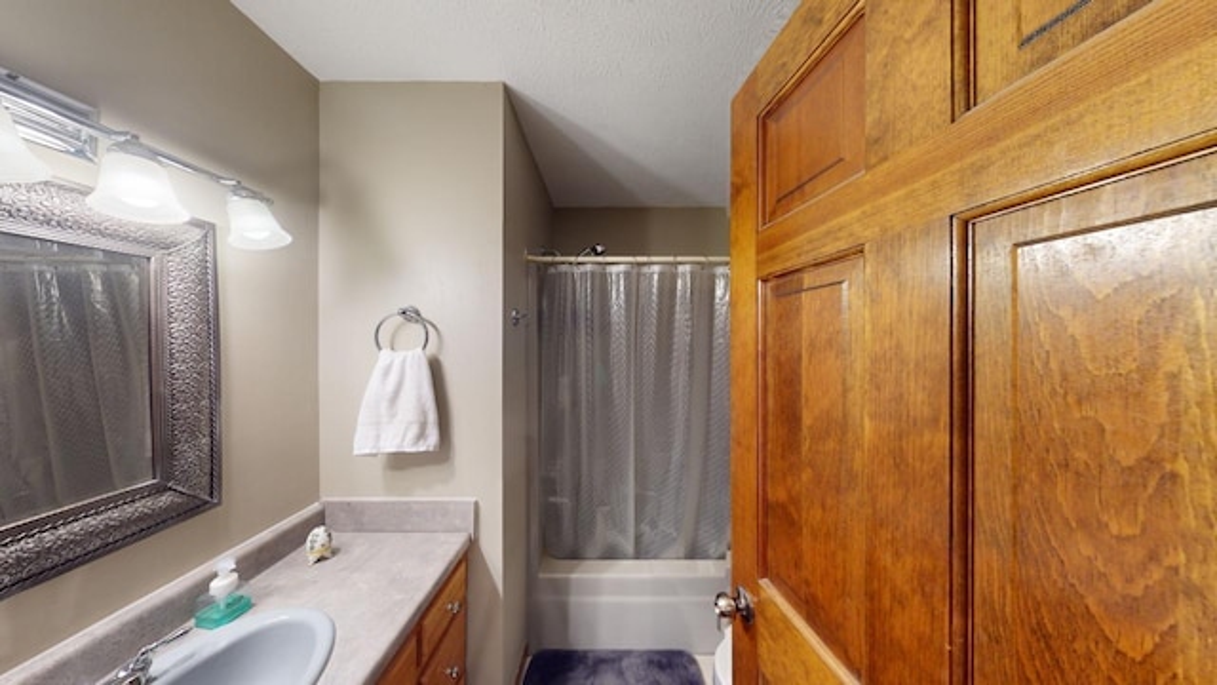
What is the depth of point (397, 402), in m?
1.362
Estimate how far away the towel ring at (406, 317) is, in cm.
142.9
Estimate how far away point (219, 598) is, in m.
0.959
